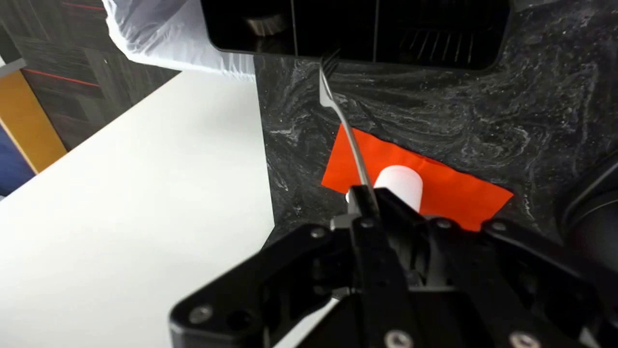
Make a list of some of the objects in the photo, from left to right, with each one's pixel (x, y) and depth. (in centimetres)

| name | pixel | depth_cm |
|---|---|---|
| white plastic bag | [169, 34] | 78.4 |
| black utensil tray | [466, 35] | 33.1 |
| orange napkin | [469, 200] | 49.7 |

